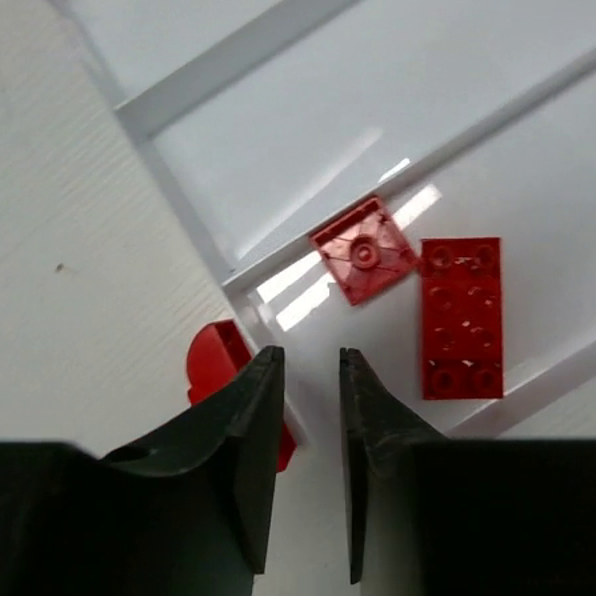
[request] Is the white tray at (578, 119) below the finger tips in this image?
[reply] no
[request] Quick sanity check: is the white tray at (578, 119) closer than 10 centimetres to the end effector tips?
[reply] no
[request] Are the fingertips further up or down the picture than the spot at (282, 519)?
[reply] up
